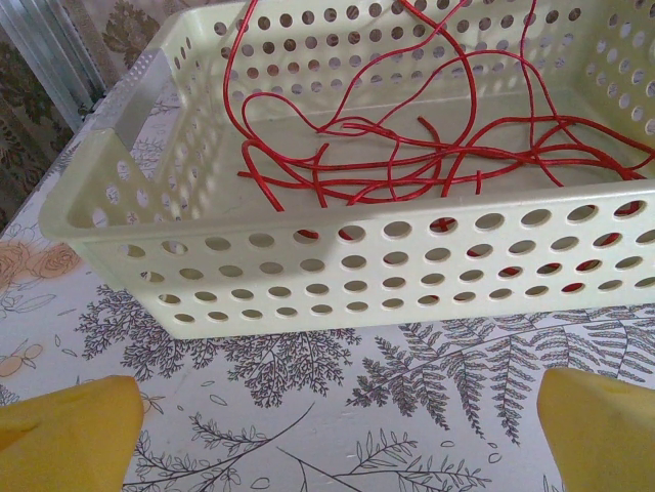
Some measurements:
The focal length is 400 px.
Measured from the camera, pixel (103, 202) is 0.152 meters away.
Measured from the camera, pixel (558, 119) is 0.265 meters away.
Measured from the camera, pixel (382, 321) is 0.178 meters away.
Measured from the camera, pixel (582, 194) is 0.117 meters away.
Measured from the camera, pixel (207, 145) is 0.263 meters away.
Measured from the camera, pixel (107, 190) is 0.157 meters away.
